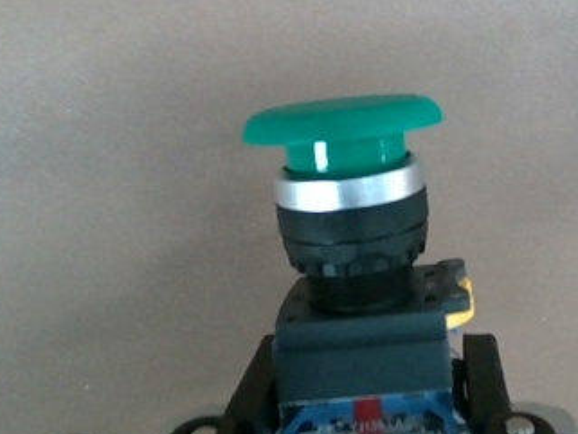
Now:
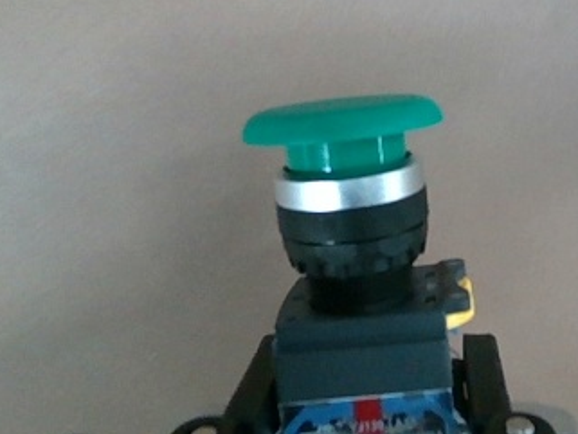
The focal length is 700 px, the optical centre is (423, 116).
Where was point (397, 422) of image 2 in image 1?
moved
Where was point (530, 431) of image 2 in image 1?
on the gripper
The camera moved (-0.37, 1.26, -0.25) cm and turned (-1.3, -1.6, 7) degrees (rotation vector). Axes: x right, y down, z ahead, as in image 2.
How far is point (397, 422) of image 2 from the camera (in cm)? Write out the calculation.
Same point in image 1: it moved, so can't triangulate
Depth ≈ 12.4 cm
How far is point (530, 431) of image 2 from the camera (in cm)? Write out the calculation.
Same point in image 1: it moves with the camera, so can't triangulate
Depth ≈ 11.4 cm
